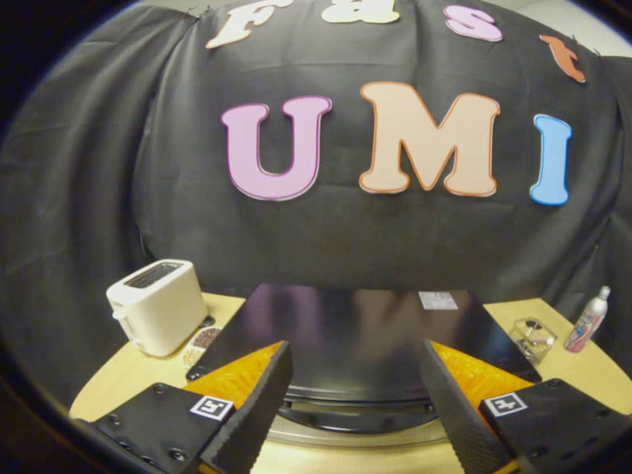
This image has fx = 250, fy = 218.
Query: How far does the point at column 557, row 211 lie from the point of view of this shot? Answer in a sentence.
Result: The camera depth at the point at column 557, row 211 is 49.7cm.
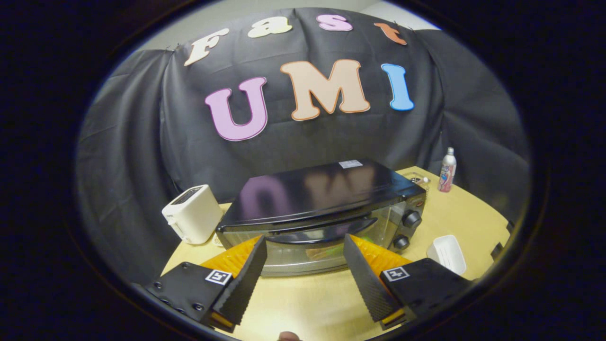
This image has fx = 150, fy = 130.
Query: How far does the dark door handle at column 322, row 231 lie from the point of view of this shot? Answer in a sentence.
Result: The camera depth at the dark door handle at column 322, row 231 is 18.8cm.
